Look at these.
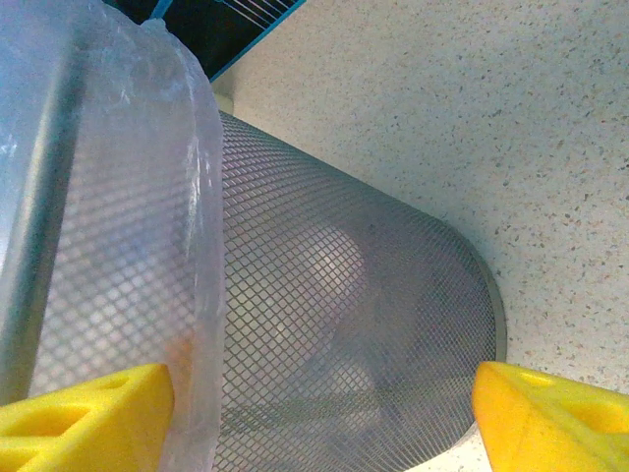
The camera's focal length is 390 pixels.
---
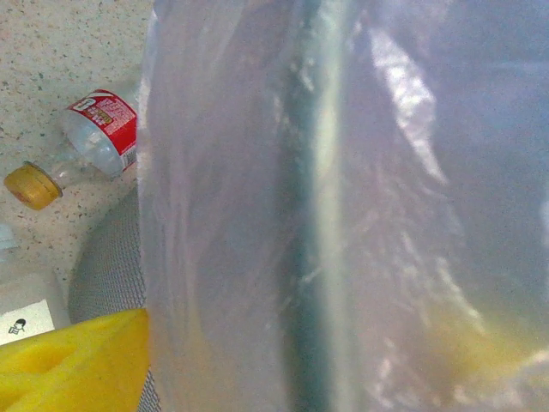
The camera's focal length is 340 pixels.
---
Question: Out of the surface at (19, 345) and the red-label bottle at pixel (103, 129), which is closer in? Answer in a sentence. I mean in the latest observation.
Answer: It looks like the surface at (19, 345) is nearer.

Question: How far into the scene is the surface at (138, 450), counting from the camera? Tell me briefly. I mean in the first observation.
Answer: About 0.078 metres.

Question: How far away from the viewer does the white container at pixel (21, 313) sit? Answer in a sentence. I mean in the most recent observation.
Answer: That's 0.235 metres.

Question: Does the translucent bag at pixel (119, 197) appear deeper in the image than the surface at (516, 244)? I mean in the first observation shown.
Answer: No.

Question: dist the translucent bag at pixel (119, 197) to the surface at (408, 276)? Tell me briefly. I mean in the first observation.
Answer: Approximately 0.156 metres.

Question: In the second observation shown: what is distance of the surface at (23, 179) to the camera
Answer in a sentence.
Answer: It's 0.218 metres away.

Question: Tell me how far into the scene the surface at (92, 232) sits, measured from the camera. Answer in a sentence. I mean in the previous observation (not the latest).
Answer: It's about 0.104 metres away.

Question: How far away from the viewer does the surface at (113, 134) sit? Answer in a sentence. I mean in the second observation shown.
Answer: The camera is 0.245 metres from the surface at (113, 134).

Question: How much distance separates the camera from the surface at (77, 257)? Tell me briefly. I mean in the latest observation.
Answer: 0.266 metres.

